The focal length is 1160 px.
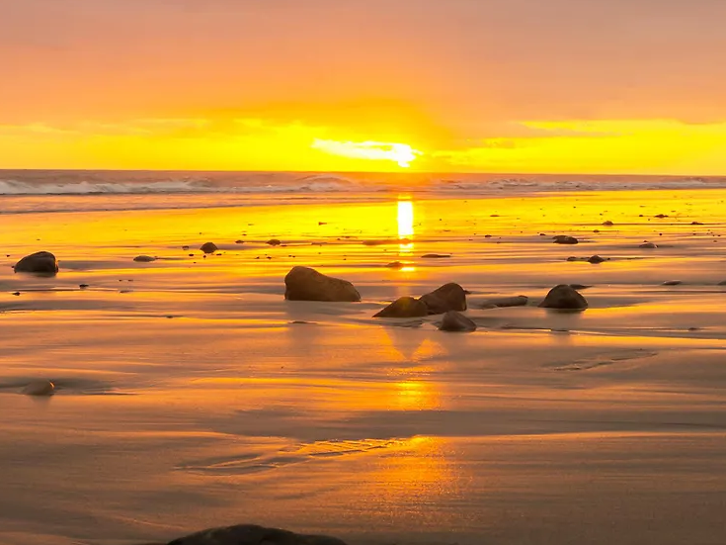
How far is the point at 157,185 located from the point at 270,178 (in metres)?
20.7

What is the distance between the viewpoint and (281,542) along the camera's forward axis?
7.57 feet

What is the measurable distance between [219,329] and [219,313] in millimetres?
872

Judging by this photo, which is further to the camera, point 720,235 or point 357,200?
point 357,200

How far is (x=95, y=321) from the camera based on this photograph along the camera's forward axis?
284 inches

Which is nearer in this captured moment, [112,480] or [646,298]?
[112,480]

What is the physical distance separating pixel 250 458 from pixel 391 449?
0.43 m

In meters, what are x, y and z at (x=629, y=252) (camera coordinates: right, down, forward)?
(2.86, -0.21, 12.32)

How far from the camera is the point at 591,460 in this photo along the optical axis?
338 centimetres

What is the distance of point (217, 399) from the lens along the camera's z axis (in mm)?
4551

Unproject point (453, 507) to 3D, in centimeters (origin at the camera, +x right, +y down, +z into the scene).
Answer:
(23, 59, 292)

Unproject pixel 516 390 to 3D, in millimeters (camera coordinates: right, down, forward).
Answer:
(606, 462, 4568)

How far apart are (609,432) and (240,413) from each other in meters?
1.33

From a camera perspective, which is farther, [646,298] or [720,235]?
[720,235]

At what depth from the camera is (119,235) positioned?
16.9 m

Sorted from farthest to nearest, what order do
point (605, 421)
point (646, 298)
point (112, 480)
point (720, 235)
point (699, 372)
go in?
point (720, 235)
point (646, 298)
point (699, 372)
point (605, 421)
point (112, 480)

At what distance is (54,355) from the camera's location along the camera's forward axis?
583 centimetres

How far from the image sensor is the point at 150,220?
2212cm

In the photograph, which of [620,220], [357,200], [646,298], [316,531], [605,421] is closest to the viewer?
[316,531]

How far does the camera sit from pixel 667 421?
390cm

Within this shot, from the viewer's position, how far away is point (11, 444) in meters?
3.80

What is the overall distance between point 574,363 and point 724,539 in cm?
259

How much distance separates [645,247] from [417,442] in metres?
9.83
